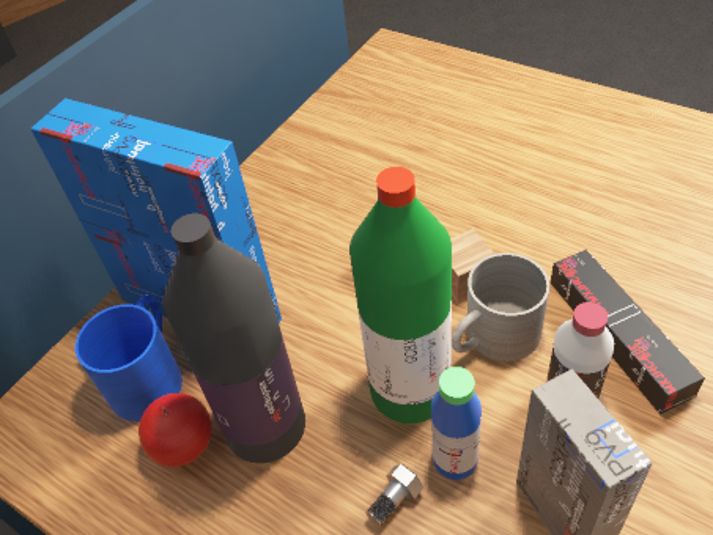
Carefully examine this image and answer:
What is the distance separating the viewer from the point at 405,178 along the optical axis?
0.564 m

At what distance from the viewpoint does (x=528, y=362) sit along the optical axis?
31.80 inches

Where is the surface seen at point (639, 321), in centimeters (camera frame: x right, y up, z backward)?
(30.3, -5.8, -78.3)

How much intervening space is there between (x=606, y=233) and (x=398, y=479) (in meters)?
0.425

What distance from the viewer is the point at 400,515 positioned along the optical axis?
28.05 inches

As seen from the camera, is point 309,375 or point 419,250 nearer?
point 419,250

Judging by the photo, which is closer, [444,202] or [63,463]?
[63,463]

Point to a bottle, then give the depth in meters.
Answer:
[233,343], 0.598 meters

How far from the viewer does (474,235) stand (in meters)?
0.863

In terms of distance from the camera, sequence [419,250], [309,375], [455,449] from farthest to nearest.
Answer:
[309,375]
[455,449]
[419,250]

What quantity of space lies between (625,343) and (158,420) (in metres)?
0.486

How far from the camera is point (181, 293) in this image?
0.575 metres

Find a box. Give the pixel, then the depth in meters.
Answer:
[630,332], 0.776 meters

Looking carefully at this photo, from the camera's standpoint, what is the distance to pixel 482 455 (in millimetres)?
744

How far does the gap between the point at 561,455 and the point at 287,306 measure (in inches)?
15.89

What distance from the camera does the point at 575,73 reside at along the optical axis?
100.10 inches

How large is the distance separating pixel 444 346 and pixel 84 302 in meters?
0.568

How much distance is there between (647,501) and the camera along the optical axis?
700mm

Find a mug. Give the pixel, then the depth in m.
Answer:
(121, 346), 0.827 m

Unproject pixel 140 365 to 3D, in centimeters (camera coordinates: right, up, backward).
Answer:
(-21.9, -10.0, -74.1)
